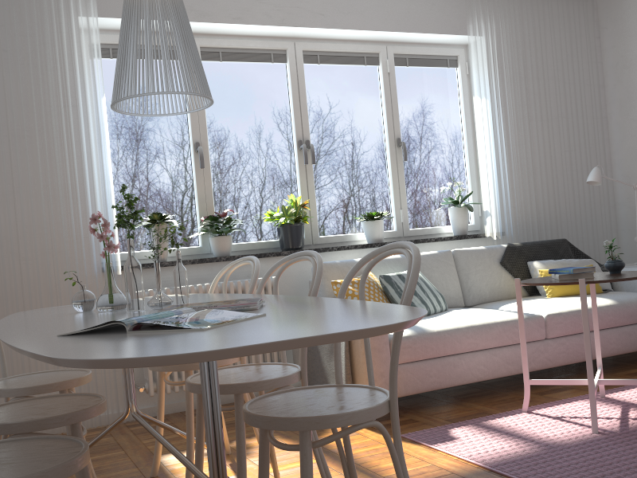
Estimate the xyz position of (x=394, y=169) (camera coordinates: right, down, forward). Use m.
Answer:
(0.57, -0.52, 5.36)

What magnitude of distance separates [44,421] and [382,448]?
5.55 ft

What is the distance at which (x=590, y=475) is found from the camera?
260cm

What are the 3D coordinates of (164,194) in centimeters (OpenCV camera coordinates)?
(-102, -29, 464)

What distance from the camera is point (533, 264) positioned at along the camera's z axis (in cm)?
501

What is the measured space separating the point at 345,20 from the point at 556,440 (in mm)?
3205

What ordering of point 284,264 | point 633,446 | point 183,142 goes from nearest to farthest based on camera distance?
point 284,264
point 633,446
point 183,142

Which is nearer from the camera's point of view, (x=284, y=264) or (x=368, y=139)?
(x=284, y=264)

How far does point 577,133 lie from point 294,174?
2.39 metres

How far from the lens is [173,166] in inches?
184

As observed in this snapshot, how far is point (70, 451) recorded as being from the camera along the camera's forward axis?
1.58 m

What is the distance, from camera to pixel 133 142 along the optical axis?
180 inches

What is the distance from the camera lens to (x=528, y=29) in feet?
18.3

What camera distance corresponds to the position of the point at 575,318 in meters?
4.24

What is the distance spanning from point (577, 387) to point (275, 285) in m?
2.28

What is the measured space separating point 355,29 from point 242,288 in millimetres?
2042

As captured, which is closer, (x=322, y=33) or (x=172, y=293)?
(x=172, y=293)

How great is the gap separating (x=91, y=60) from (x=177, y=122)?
2.41ft

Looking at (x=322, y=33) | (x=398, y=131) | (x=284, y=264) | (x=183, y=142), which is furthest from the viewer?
(x=398, y=131)

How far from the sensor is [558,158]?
18.6 feet

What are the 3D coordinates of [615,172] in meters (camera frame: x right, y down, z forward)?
(2.48, -0.55, 5.98)

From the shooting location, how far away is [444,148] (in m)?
5.61

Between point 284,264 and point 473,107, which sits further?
point 473,107
